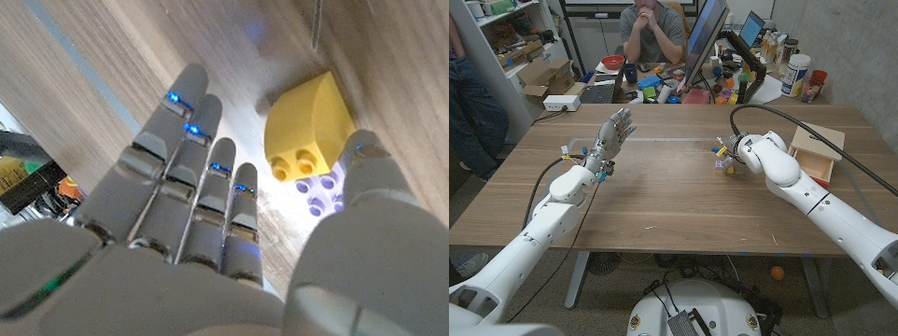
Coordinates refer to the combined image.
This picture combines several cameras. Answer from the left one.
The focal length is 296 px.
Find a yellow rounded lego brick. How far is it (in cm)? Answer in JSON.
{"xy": [314, 123], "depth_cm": 12.7}
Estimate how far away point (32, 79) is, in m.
0.323
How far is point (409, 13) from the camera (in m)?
0.117
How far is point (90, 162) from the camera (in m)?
0.378
